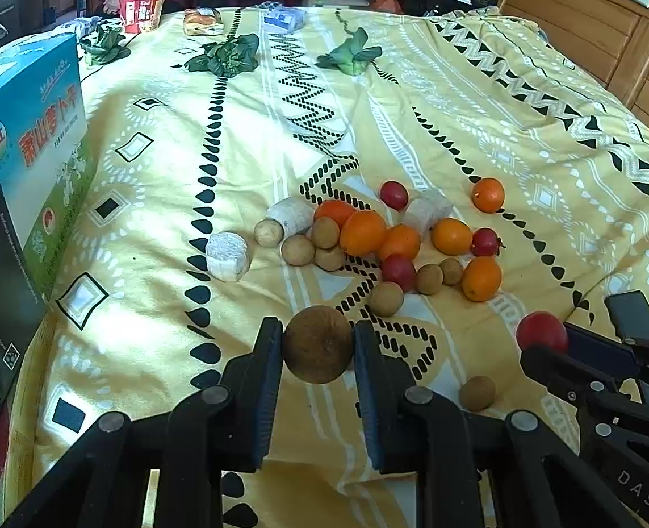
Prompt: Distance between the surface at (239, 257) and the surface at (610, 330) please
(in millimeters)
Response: Approx. 350 millimeters

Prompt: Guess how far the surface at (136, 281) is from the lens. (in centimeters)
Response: Approx. 21.6 centimeters

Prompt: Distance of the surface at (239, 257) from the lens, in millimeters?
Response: Approx. 244 millimeters

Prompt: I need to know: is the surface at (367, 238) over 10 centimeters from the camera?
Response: Yes

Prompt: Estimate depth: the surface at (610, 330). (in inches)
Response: Approx. 10.0 inches

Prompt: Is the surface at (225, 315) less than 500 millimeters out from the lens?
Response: Yes

